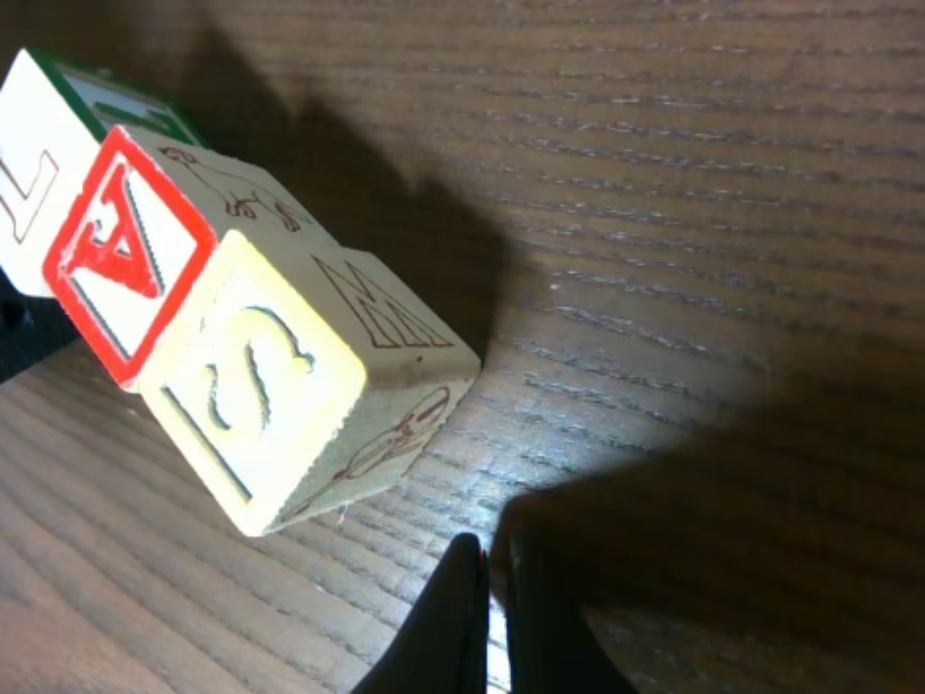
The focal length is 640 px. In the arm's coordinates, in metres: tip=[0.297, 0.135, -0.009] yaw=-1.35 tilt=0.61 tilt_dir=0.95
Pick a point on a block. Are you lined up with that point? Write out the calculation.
Block: pixel (55, 111)
Where the gripper would land if lowered vertically: (497, 575)
Offset right in the image ~ -0.064 m
Offset up in the image ~ 0.073 m
Image right, in the arm's axes = (cos(yaw), sin(yaw)) = (cos(-1.35), sin(-1.35)) = (0.219, -0.976)
Image up, in the arm's axes = (-sin(yaw), cos(yaw)) = (0.976, 0.219)
Move = offset right * image right + offset up * image up = -0.064 * (0.219, -0.976) + 0.073 * (0.976, 0.219) = (0.057, 0.078) m
New position = tip + move = (0.297, 0.135) + (0.057, 0.078) = (0.354, 0.213) m
Length of the move = sqrt(0.057**2 + 0.078**2) = 0.097 m
Lined up (within 0.02 m)? 0.097 >= 0.02, so no
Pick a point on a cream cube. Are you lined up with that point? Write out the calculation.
Cream cube: pixel (309, 374)
Where the gripper would land if lowered vertically: (497, 575)
Offset right in the image ~ -0.012 m
Offset up in the image ~ 0.032 m
Image right, in the arm's axes = (cos(yaw), sin(yaw)) = (cos(-1.35), sin(-1.35)) = (0.219, -0.976)
Image up, in the arm's axes = (-sin(yaw), cos(yaw)) = (0.976, 0.219)
Move = offset right * image right + offset up * image up = -0.012 * (0.219, -0.976) + 0.032 * (0.976, 0.219) = (0.029, 0.019) m
New position = tip + move = (0.297, 0.135) + (0.029, 0.019) = (0.326, 0.154) m
Length of the move = sqrt(0.029**2 + 0.019**2) = 0.035 m
Lined up (within 0.02 m)? 0.035 >= 0.02, so no
